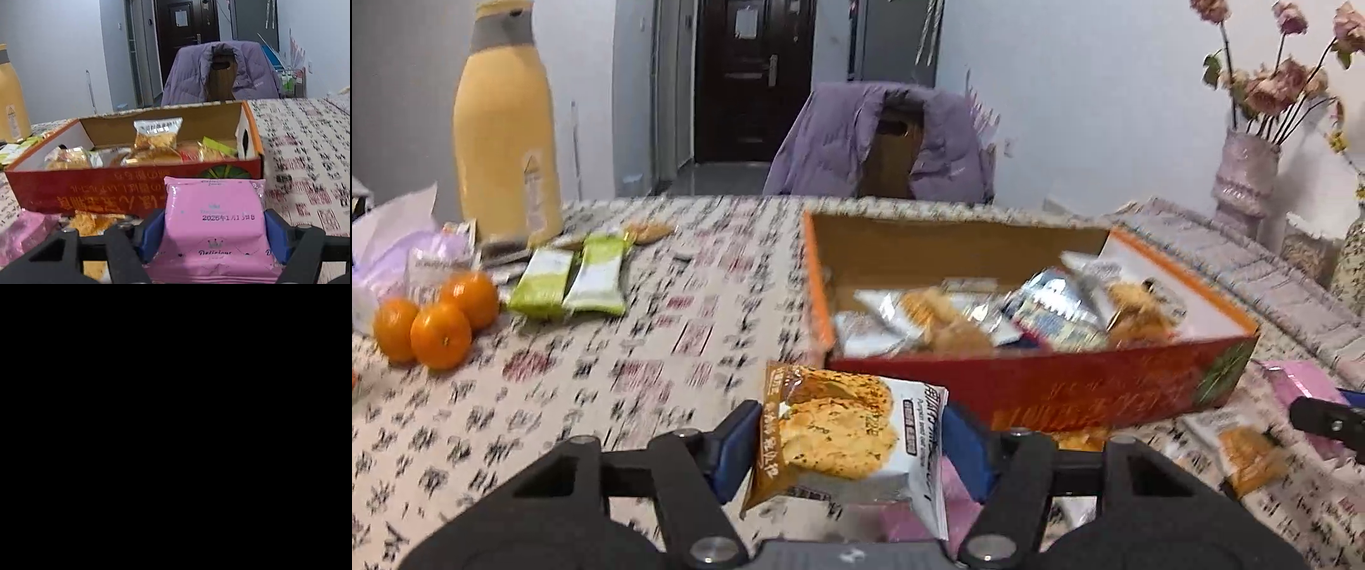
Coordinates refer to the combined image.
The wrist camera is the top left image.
For this image, determine the depth of the pink packet @ (214,224).
1: 0.8 feet 2: 0.4 feet
2
How far into the scene is pixel (318,39), counting from the camera?
1: 8.2 feet 2: 4.8 feet
2
Compute the depth of pixel (217,0) in camera coordinates.
1: 2.8 feet 2: 8.1 feet 3: 13.8 feet 4: 4.7 feet
3
